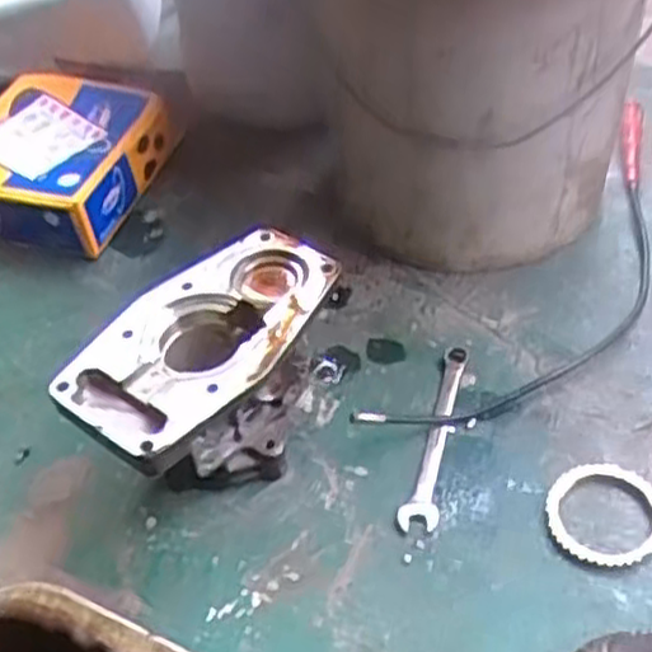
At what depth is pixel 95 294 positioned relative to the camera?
2.659 feet

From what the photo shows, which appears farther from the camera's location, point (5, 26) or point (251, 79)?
point (5, 26)

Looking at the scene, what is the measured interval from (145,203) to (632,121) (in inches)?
18.02

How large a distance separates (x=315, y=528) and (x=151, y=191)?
39.8 centimetres

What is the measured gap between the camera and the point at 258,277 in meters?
0.632

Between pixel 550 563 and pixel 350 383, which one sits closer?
pixel 550 563

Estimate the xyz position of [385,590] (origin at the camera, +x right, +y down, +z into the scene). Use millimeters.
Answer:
(39, 174, 596)

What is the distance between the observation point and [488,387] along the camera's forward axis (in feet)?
2.304

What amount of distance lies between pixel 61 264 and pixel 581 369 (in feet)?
1.508

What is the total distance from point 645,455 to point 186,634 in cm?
34.3

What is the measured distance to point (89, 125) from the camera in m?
0.863

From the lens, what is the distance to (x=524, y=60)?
61.0cm

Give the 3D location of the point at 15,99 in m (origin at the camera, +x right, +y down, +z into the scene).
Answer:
(-0.294, -0.214, 0.882)

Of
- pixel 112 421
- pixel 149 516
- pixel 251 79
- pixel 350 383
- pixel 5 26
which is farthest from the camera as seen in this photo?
pixel 5 26

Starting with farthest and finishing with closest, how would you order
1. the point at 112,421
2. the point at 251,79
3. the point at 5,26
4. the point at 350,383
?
the point at 5,26 → the point at 251,79 → the point at 350,383 → the point at 112,421

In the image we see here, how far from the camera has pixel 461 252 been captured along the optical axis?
29.94 inches

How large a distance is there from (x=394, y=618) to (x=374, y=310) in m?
0.268

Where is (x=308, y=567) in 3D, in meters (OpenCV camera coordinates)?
(-0.012, 0.162, 0.610)

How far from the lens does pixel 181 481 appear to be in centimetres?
65.5

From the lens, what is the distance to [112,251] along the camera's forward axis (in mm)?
831

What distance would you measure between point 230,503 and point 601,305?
1.115ft

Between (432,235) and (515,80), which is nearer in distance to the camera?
(515,80)

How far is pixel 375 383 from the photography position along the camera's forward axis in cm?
70.6
